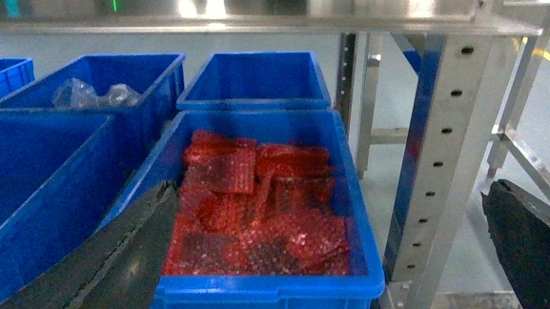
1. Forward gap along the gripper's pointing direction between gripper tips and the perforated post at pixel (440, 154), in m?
0.28 m
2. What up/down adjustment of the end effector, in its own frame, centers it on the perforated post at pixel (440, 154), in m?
Down 0.21 m
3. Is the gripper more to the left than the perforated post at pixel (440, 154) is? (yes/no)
Yes
